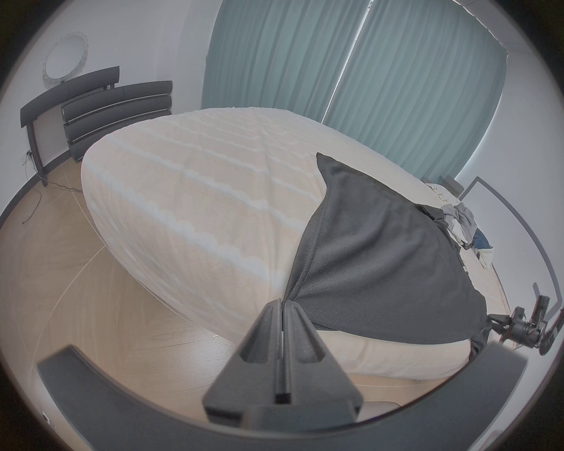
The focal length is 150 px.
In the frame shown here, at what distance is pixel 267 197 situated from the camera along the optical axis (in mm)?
205

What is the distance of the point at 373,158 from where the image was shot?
0.70 meters

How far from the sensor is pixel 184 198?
163 mm

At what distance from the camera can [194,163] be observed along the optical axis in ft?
0.69

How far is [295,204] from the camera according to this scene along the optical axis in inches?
8.47

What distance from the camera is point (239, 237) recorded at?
154mm

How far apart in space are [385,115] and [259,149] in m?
1.66

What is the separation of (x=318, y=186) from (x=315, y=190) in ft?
0.06

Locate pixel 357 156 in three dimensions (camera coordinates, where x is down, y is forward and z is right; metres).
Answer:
(-0.289, 0.567, 0.317)

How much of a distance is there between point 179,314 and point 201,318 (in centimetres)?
29.0

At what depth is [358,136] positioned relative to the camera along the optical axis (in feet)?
4.48

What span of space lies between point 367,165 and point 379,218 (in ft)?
1.35

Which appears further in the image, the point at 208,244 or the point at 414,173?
the point at 414,173

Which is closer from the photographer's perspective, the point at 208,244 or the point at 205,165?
the point at 208,244

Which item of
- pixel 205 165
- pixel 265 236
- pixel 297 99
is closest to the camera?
pixel 265 236

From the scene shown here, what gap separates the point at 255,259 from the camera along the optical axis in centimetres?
14.5

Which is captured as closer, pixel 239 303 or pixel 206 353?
pixel 239 303

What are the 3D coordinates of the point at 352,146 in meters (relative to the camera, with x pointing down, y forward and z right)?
(-0.430, 0.724, 0.379)

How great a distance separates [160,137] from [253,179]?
24.1 cm

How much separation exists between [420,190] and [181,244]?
102.7 centimetres

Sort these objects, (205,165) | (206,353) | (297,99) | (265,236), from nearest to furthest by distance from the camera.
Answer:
(265,236) < (205,165) < (206,353) < (297,99)

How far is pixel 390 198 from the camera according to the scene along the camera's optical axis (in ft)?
1.00

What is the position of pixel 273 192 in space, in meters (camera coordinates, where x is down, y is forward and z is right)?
(-0.048, 0.218, -0.013)
